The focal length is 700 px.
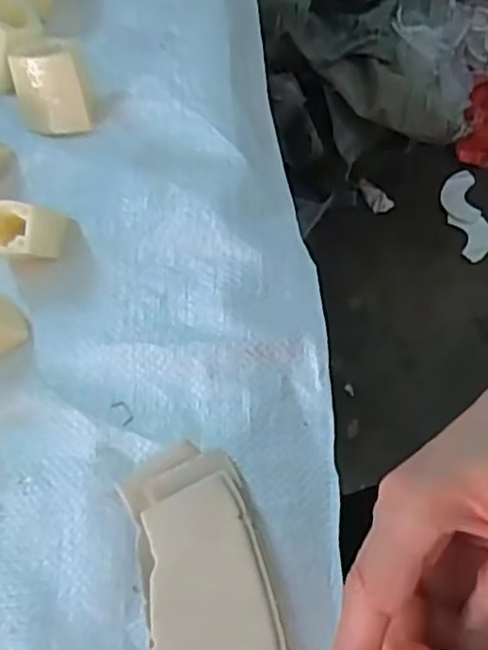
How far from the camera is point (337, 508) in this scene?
0.974ft

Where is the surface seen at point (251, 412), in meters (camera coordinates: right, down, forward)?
(0.004, 0.042, 0.320)

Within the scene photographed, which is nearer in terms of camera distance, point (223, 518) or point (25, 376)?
point (223, 518)

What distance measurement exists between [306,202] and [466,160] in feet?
0.98

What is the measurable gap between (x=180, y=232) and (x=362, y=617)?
23.9cm

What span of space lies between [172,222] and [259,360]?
0.09 m

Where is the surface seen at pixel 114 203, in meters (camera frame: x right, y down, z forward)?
(-0.066, -0.060, 0.397)

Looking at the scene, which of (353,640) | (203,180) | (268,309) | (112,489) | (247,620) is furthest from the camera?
(203,180)

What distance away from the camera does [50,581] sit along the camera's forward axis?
0.29m

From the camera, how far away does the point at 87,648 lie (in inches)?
10.69

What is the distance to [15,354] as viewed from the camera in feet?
1.18

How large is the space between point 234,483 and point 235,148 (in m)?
0.20

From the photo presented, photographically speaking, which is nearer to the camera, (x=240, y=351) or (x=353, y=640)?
(x=353, y=640)

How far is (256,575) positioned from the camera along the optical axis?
0.27m

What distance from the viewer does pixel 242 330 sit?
0.34 metres

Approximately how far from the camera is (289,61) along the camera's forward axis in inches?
39.84

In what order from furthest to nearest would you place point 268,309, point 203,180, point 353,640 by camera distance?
point 203,180 > point 268,309 > point 353,640

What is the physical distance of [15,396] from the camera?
34.8 centimetres

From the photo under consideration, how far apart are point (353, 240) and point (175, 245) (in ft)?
2.95

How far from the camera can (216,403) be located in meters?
0.33

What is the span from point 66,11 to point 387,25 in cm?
70.1

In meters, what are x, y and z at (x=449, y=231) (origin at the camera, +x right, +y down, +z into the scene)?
(0.358, -0.155, 1.210)
